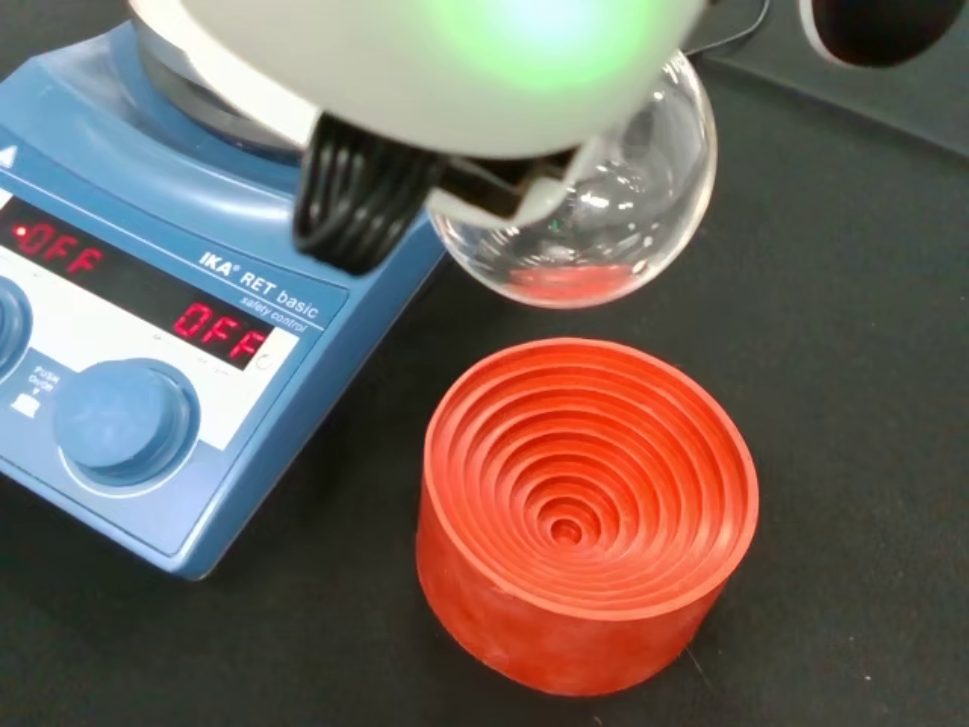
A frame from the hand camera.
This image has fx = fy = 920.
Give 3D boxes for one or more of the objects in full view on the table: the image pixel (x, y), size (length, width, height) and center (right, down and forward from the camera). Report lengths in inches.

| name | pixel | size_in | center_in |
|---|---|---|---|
| red round flask stand | [586, 505] | [3.7, 3.6, 1.8] | [1.1, 1.8, 10.9] |

